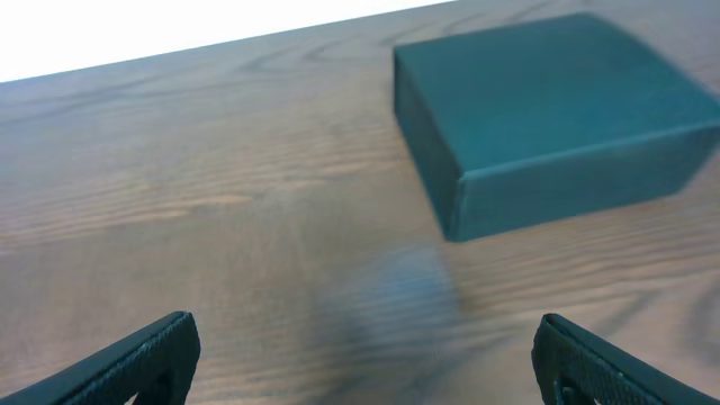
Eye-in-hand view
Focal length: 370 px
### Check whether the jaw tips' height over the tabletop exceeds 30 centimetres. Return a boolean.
false

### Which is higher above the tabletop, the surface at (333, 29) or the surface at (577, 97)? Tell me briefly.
The surface at (577, 97) is higher.

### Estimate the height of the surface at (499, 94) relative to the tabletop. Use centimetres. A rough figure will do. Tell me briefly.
It's 9 centimetres up.

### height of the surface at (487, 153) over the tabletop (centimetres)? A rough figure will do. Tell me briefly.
It's 8 centimetres up.

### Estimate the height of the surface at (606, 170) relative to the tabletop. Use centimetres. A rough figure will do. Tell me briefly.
Its height is 6 centimetres.

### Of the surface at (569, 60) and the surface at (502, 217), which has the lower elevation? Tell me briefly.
It's the surface at (502, 217).

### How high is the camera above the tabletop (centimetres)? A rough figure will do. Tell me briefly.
It's 26 centimetres up.

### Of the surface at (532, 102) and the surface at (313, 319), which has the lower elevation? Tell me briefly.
It's the surface at (313, 319).

